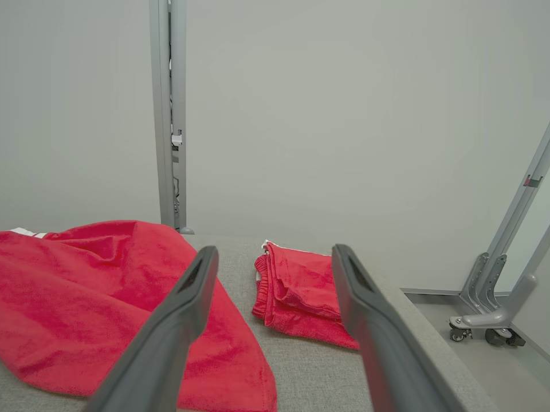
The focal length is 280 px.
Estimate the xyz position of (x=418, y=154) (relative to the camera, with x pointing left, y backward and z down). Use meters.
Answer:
(-0.392, -0.790, -0.140)

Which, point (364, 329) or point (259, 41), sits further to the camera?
point (259, 41)

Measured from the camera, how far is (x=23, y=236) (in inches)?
12.57

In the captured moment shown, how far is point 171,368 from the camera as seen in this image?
0.062 metres

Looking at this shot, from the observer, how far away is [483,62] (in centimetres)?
72.1

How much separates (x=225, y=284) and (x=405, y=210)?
673mm

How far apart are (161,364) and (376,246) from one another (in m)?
0.892

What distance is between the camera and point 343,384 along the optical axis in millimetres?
248

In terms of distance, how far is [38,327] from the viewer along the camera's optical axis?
0.744 feet

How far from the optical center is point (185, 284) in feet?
0.279

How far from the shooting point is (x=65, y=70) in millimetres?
616

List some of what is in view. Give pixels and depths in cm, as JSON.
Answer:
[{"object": "folded garment", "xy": [305, 292], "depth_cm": 30.2}]

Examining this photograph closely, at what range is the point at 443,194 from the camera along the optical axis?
2.758 ft

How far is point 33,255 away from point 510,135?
1081 mm

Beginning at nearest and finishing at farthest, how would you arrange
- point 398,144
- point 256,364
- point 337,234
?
point 256,364 < point 398,144 < point 337,234

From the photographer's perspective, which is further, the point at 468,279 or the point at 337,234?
the point at 468,279

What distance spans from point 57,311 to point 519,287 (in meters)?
1.092

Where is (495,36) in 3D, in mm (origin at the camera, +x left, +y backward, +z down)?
(-534, -701, -411)
